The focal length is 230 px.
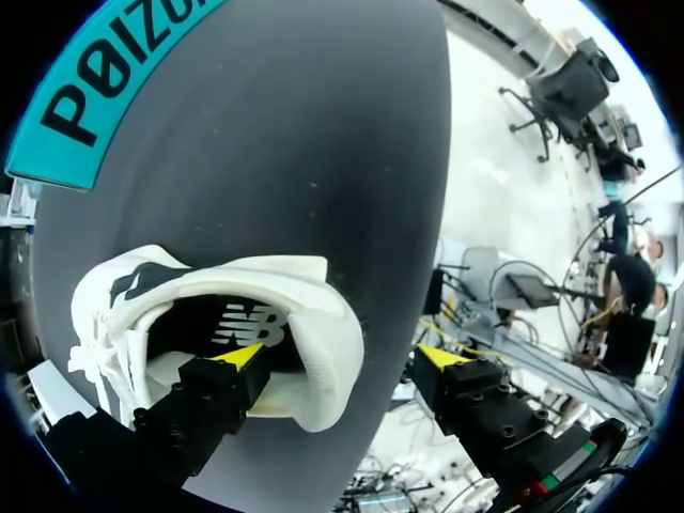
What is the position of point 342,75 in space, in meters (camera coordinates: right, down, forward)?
(0.000, -0.190, 0.171)

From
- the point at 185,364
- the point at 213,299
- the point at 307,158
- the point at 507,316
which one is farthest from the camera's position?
the point at 507,316

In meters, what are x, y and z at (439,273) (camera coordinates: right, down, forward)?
(0.410, 0.045, 0.896)

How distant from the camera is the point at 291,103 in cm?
16.6

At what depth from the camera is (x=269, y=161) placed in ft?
0.551

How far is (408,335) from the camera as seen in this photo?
198mm

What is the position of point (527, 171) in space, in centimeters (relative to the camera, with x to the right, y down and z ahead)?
(132.5, -65.3, 111.8)

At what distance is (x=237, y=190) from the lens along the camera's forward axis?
6.50 inches

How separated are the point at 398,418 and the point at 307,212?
134.0 cm

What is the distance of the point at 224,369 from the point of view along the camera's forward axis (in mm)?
71

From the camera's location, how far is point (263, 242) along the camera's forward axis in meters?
0.171

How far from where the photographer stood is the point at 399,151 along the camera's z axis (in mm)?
185

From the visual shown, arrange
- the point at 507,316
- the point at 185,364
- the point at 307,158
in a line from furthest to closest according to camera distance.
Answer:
the point at 507,316
the point at 307,158
the point at 185,364

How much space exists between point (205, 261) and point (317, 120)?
156 mm

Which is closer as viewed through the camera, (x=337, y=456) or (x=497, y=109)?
(x=337, y=456)

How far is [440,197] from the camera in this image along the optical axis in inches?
7.69

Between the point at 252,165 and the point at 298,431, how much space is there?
0.262 metres

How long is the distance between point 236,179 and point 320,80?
12.7cm

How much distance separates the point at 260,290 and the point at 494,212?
1.361 metres

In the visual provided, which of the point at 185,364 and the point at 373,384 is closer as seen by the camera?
the point at 185,364

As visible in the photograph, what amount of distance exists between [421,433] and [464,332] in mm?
841

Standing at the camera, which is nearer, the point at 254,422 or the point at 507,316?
the point at 254,422

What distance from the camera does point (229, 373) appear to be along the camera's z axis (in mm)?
69
